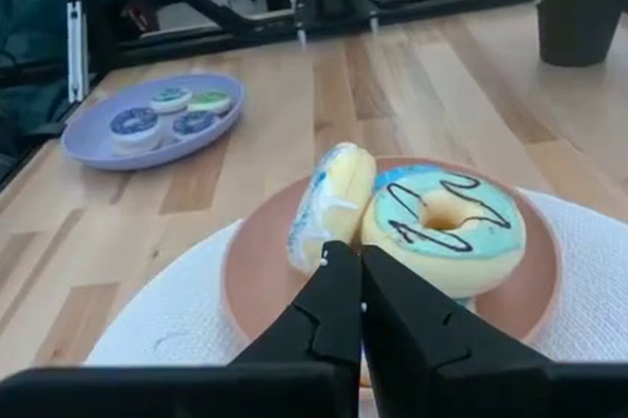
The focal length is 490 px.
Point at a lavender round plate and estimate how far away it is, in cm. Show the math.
Position in the image: (88, 141)
Edge pixels: (66, 152), (245, 93)
Span in the image = √((245 − 66)² + (152 − 93)²) = 188 px
Real span ≈ 19.0 cm
Distance from the camera = focal length × real span ÷ span in the image = 490 × 19.0 ÷ 188 = 49.5 cm
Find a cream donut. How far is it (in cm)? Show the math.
Position in the image: (444, 221)
Edge pixels: (383, 186), (513, 266)
Span in the image = √((513 − 383)² + (266 − 186)²) = 153 px
Real span ≈ 7.9 cm
Distance from the camera = focal length × real span ÷ span in the image = 490 × 7.9 ÷ 153 = 25.3 cm
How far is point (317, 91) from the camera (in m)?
0.56
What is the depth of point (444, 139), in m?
0.43
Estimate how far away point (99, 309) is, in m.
0.32
